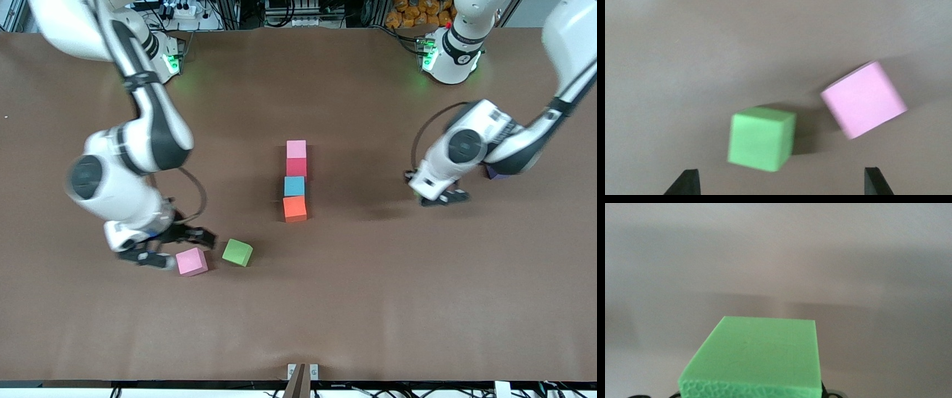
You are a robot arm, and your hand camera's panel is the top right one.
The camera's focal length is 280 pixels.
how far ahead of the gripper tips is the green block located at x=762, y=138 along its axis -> Something like 15.3 cm.
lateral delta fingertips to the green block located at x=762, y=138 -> That's 3.2 cm left.
